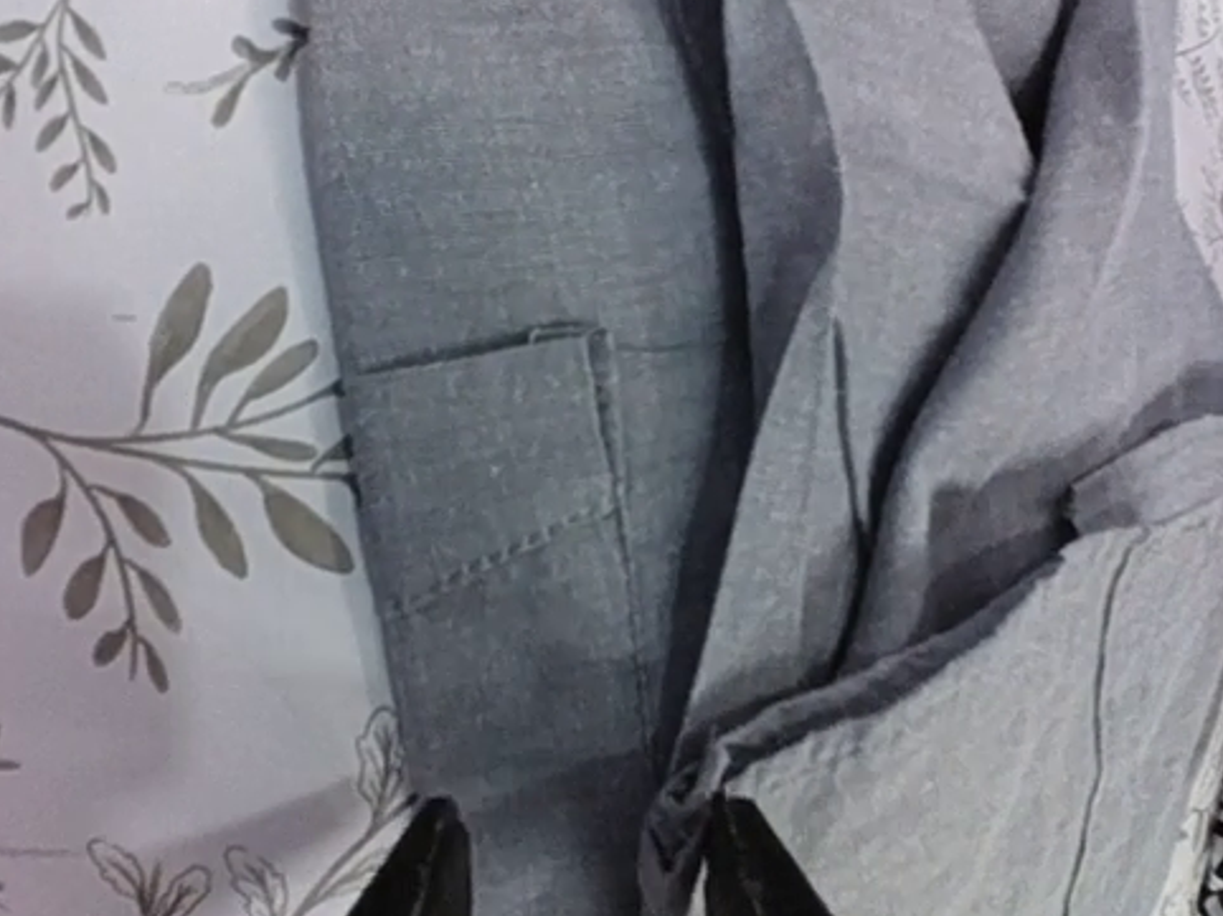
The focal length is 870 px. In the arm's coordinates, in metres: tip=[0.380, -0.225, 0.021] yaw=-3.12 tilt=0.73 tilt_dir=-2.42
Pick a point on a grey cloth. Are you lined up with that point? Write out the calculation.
Grey cloth: at (737, 125)
Spot straight below the gripper: (528, 790)
Offset right in the picture ≈ 0.025 m
Offset up in the picture ≈ 0.086 m
Picture right, in the arm's axes = (cos(yaw), sin(yaw)) = (cos(-3.12), sin(-3.12)) = (-1.000, -0.022)
Picture up, in the arm's axes = (-sin(yaw), cos(yaw)) = (0.022, -1.000)
Move = offset right · picture right + offset up · picture up = 0.025 · (-1.000, -0.022) + 0.086 · (0.022, -1.000) = (-0.023, -0.087) m
Goal = tip + move = (0.380, -0.225) + (-0.023, -0.087) = (0.357, -0.312) m
Distance to move = √((-0.023)² + (-0.087)²) = 0.090 m
Lined up (within 0.02 m)? 0.090 ≥ 0.02, so no
